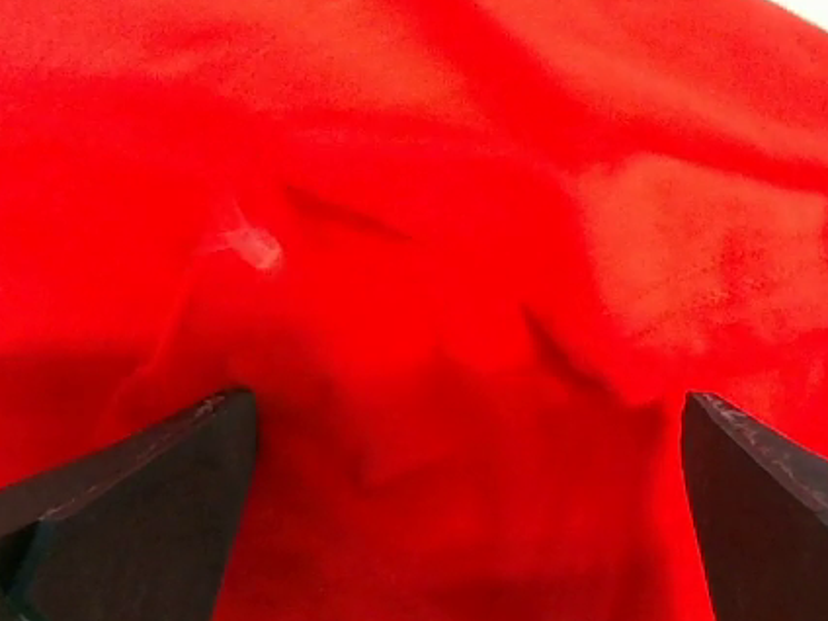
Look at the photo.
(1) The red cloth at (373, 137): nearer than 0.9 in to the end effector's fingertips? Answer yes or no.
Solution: No.
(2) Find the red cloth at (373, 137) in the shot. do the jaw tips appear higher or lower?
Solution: Lower.
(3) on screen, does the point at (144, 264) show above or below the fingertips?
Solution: Above.
